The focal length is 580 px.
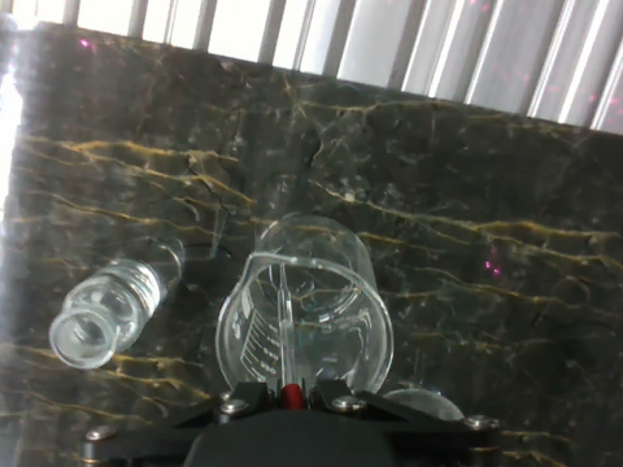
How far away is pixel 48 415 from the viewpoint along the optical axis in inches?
16.20

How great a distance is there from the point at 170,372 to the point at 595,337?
0.282 metres

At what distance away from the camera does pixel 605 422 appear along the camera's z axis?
40.1 cm

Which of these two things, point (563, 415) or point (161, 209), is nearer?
point (161, 209)

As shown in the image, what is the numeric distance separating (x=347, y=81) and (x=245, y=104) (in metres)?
0.063

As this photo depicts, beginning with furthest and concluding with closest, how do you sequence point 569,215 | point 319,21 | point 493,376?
1. point 493,376
2. point 569,215
3. point 319,21

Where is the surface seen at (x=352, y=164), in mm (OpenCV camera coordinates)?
(25, -43, 362)

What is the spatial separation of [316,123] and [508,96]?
0.379 ft

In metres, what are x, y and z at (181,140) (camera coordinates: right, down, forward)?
(-0.081, -0.057, 0.360)

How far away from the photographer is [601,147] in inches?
14.01

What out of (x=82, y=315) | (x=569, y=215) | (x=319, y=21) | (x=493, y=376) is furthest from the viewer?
(x=493, y=376)

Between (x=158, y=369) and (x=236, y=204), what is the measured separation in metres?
0.128

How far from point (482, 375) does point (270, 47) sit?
252 mm

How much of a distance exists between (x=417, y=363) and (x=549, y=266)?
0.105 metres

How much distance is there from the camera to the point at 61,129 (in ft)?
1.180

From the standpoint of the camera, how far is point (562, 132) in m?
0.354

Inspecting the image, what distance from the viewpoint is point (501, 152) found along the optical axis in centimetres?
35.8

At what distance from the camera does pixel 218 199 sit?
0.369 m

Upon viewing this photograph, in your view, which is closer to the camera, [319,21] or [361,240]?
[319,21]

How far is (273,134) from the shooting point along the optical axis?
35.8 centimetres

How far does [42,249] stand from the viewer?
380mm

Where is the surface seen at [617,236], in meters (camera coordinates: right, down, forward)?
(0.189, 0.002, 0.369)

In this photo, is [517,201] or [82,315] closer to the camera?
[82,315]
